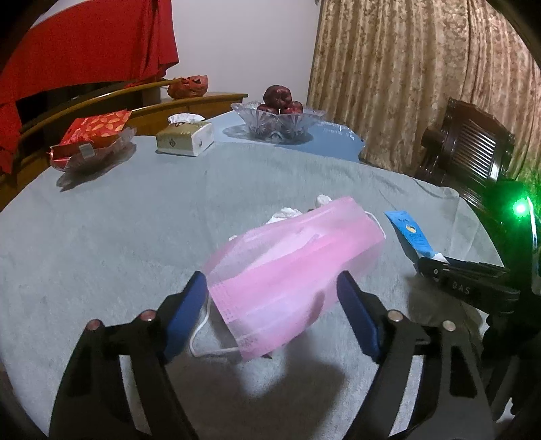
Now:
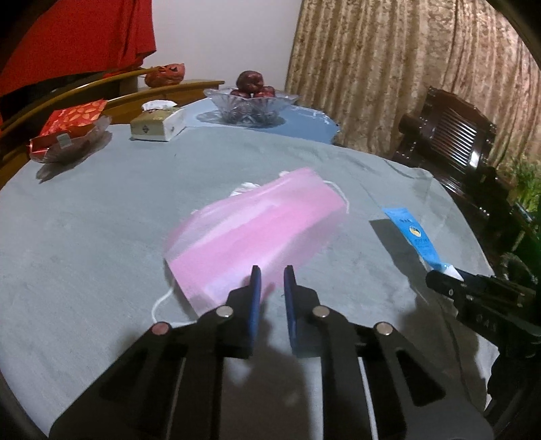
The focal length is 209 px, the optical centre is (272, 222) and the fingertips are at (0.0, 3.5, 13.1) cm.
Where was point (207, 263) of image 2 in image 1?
[252, 292]
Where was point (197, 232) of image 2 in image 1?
[239, 259]
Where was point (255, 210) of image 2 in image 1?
[300, 239]
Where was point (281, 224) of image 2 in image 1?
[327, 254]
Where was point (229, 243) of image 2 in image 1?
[276, 271]
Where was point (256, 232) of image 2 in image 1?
[303, 261]
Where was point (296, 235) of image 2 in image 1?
[341, 265]
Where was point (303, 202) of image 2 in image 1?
[346, 233]
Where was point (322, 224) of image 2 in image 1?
[364, 255]
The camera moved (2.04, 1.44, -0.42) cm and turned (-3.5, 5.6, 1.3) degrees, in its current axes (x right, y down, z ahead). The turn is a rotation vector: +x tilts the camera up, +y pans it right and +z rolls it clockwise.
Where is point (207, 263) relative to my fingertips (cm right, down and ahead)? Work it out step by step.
Same point in image 1: (252, 292)
Lens distortion: too large to triangulate
Depth by eye ~ 14.1 cm
Right of the camera ~ -4.6 cm
Down from the camera ~ 2.9 cm
From the fingertips = (right, down, depth) - fingertips = (-4.6, 2.9, 14.1) - (0.0, 3.5, 13.1) = (-4.6, -0.6, 1.0) cm
Between the fingers? maybe
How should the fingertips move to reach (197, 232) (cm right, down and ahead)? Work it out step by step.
Same point in image 1: (239, 259)
Lens distortion: too large to triangulate
Depth by eye ~ 15.8 cm
Right of the camera ~ -5.9 cm
Down from the camera ~ 0.8 cm
From the fingertips = (right, down, depth) - fingertips = (-5.9, 0.8, 15.8) - (0.0, 3.5, 13.1) = (-5.9, -2.7, 2.7) cm
Between the fingers? no
